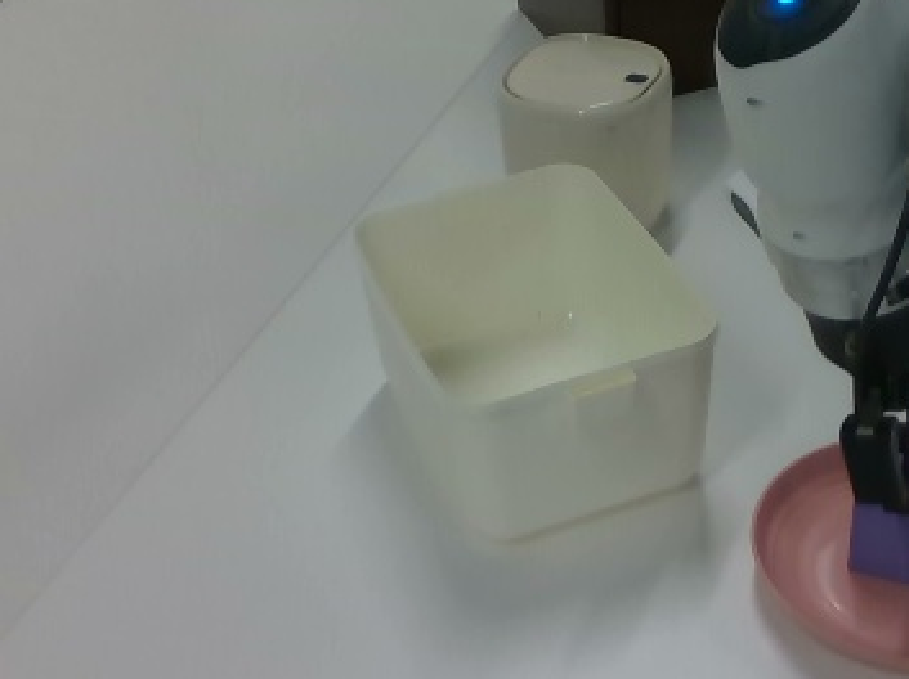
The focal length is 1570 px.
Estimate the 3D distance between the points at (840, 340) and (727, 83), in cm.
17.9
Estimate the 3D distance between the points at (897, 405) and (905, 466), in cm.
4.0
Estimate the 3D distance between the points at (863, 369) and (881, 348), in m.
0.020
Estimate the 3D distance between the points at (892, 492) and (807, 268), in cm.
15.5
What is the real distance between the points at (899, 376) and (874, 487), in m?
0.063
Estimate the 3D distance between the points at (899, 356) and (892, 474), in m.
0.067
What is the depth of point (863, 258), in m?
0.754
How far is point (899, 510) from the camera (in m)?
0.894
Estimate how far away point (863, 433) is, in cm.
82.6
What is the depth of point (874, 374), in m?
0.830
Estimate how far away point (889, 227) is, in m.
0.745
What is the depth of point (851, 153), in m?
0.704
